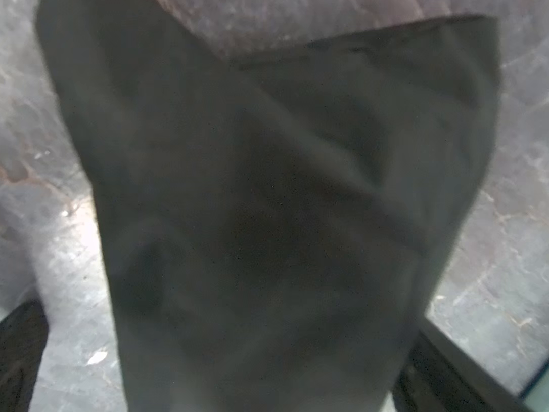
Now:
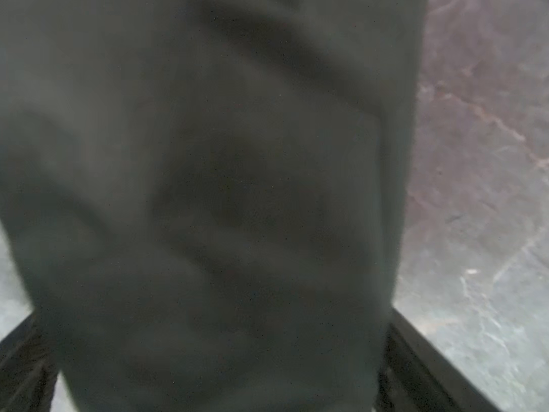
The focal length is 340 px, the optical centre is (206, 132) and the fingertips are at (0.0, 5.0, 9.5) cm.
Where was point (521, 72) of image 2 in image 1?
[500, 152]
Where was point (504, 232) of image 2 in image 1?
[468, 268]
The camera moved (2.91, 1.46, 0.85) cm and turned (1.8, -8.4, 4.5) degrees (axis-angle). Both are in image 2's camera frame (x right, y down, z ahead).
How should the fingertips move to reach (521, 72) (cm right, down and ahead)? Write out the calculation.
In image 1: (500, 152)
Lens distortion: small
Corrected for the turn = (500, 152) rotated by (-1.8, 8.4, -4.5) degrees = (602, 138)
Parallax in x = 602 - 521 = 81 px
Pixels from centre = 602 - 206 = 396 px
Depth = (focal length * move right - pixels from centre * move ahead) / parallax = (340 * 2.91 - 396 * 0.85) / 81 = (989.4 - 336.6) / 81 = 652.8 / 81 = 8.1 cm
Right of the camera = (x - centre x) * depth / focal length = (521 - 206) * 8.1 / 340 = 7.5 cm
Down from the camera = (y - centre y) * depth / focal length = (72 - 132) * 8.1 / 340 = -1.4 cm
Offset = (right, down, depth) - fingertips = (7.5, -1.4, 8.1) - (0.0, 5.0, 9.5) = (7.5, -6.4, -1.4) cm
Between the fingers? no
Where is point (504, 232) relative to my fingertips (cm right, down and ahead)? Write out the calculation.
In image 1: (468, 268)
Lens distortion: small
Corrected for the turn = (468, 268) rotated by (-1.8, 8.4, -4.5) degrees = (576, 275)
Parallax in x = 576 - 504 = 72 px
Pixels from centre = 576 - 206 = 370 px
Depth = (focal length * move right - pixels from centre * move ahead) / parallax = (340 * 2.91 - 370 * 0.85) / 72 = (989.4 - 314.5) / 72 = 674.9 / 72 = 9.4 cm
Right of the camera ~ 8.2 cm
Down from the camera ~ 2.6 cm
Offset = (right, down, depth) - fingertips = (8.2, 2.6, 9.4) - (0.0, 5.0, 9.5) = (8.2, -2.4, -0.1) cm
Between the fingers? no
